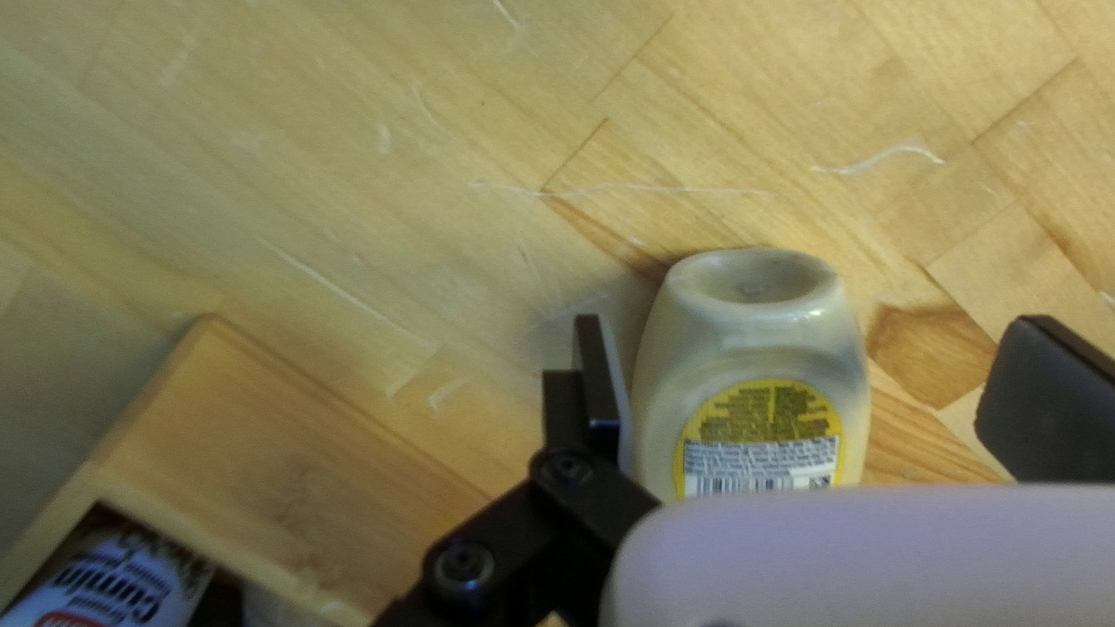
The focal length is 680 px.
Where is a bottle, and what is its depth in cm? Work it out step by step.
Location: (749, 394)
Opposite edges: (634, 381), (865, 360)
Span in pixels = √((865 − 634)² + (381 − 360)²) = 232 px
Physical span ≈ 5.8 cm
Depth = focal length × physical span / span in pixels = 680 × 5.8 / 232 = 17.0 cm
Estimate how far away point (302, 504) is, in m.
0.187
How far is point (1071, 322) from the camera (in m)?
0.201
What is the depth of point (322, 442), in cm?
20.7
